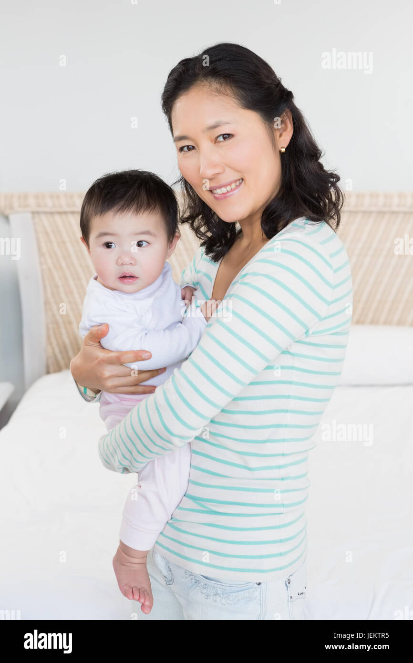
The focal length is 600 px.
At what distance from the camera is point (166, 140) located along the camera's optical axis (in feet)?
8.34

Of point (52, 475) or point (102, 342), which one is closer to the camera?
point (102, 342)

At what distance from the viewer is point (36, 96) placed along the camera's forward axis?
8.09 ft

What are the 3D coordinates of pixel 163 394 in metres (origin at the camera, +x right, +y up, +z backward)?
(-0.06, -0.09, -0.85)

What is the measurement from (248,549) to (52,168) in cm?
208

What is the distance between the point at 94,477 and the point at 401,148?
188cm

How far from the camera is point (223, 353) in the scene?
80cm

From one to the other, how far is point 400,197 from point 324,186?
1.67 meters

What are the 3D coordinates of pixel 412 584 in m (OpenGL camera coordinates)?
(0.43, -0.53, -1.26)

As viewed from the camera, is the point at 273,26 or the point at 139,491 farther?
the point at 273,26

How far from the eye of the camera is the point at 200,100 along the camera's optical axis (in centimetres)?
96

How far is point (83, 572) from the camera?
4.28 ft

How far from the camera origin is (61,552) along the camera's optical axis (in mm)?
1370

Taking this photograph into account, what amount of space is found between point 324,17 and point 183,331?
1925 millimetres

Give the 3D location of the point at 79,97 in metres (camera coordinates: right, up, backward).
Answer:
(-0.53, 0.98, -2.48)

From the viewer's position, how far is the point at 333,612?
121cm

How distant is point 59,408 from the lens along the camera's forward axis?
218 centimetres

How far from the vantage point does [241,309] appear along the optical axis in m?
0.81

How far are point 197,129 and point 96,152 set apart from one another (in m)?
1.69

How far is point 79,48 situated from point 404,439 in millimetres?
1967
